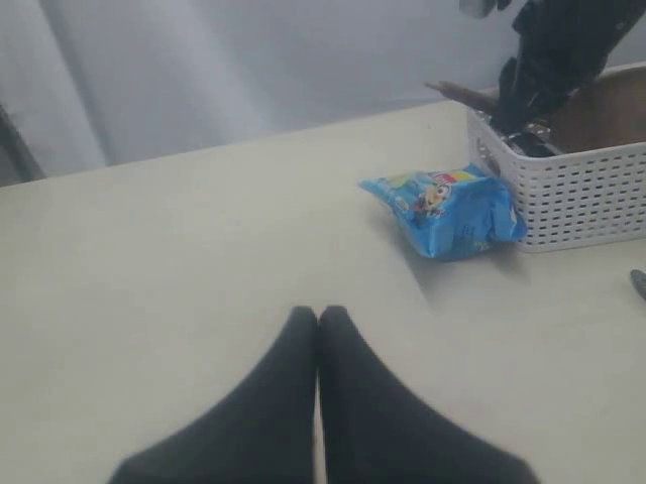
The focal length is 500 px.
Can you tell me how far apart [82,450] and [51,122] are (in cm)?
68.7

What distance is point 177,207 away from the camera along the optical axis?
581mm

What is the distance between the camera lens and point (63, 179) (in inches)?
27.47

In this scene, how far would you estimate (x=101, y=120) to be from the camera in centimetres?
83.9

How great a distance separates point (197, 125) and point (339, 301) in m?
0.526

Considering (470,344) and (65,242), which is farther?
(65,242)

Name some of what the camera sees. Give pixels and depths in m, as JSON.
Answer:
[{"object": "plain grey backdrop", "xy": [251, 70], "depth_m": 0.768}, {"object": "bag", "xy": [445, 210], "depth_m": 0.379}]

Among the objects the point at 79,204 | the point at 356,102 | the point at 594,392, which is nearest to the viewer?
the point at 594,392

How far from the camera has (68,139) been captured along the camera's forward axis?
34.37 inches

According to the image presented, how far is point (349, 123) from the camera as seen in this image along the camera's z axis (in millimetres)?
727

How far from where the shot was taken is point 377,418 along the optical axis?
69 millimetres

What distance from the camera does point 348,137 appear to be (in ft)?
2.236

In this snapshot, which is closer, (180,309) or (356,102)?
(180,309)

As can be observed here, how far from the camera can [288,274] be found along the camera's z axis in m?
0.444

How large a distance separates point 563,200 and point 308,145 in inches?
14.36

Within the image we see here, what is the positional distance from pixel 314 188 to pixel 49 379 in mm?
319

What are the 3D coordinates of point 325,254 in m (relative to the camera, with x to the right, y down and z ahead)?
(0.004, 0.033, 0.462)

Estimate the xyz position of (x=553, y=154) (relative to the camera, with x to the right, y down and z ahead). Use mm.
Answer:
(180, -50, 387)
